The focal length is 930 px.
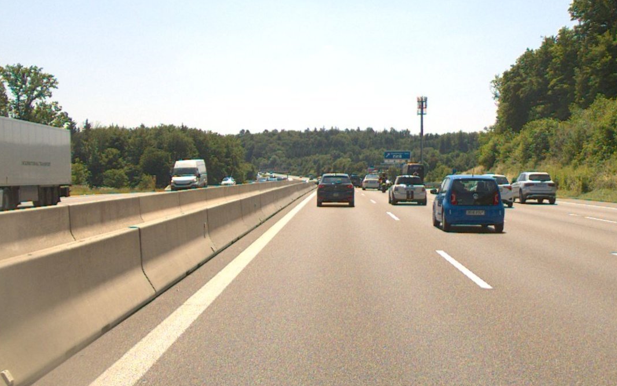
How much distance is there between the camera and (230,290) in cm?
1237

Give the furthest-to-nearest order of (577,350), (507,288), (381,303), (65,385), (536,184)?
(536,184), (507,288), (381,303), (577,350), (65,385)

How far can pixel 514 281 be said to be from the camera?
1326 centimetres

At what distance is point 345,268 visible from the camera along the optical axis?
15047 mm

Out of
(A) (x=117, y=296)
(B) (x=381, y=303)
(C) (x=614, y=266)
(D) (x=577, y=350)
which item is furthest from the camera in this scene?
(C) (x=614, y=266)

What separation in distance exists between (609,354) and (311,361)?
2554 mm

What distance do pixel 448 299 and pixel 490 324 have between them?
1.86 m

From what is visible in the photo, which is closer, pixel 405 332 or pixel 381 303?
pixel 405 332

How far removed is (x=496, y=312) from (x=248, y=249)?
866 cm

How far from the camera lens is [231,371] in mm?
7246

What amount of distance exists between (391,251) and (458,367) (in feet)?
35.4

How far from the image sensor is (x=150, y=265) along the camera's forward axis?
11707mm

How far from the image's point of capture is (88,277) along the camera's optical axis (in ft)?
29.2

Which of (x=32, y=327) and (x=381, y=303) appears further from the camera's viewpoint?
(x=381, y=303)

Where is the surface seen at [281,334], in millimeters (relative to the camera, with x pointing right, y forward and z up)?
(-259, 8965, -1284)

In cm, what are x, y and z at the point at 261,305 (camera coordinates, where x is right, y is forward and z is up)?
(-53, 1076, -122)

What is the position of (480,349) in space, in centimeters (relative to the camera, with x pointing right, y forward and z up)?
(150, 810, -130)

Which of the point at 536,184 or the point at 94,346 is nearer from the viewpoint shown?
the point at 94,346

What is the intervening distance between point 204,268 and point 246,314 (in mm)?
4892

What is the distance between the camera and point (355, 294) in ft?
38.9

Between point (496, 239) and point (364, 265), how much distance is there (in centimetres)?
673

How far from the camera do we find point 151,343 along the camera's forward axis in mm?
8456

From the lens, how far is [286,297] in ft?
38.1
